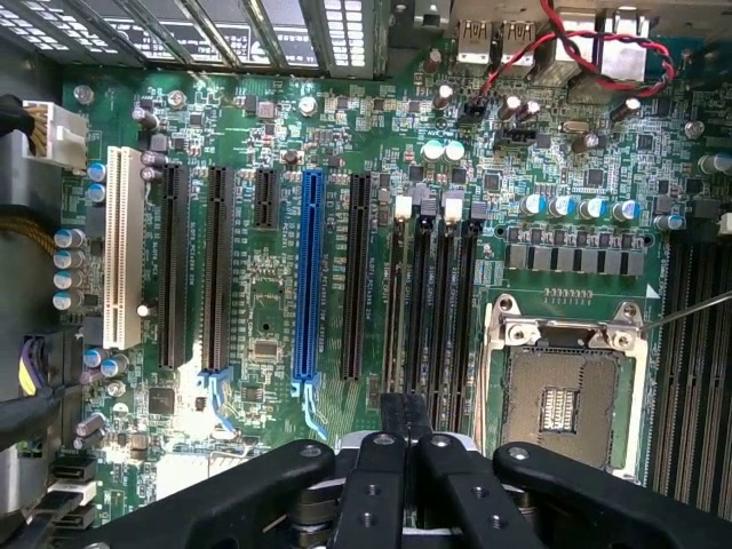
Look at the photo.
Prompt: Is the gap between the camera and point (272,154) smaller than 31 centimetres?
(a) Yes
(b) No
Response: (a)

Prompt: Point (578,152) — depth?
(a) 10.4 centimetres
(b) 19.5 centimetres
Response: (b)

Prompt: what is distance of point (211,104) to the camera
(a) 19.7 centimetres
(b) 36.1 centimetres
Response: (a)

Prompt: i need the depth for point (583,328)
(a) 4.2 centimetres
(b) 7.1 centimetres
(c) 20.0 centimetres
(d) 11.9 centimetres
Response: (c)

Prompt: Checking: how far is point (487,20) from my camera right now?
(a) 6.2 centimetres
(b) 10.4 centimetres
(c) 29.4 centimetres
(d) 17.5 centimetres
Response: (d)

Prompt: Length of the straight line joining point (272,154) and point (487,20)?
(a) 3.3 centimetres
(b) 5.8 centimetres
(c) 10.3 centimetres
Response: (c)

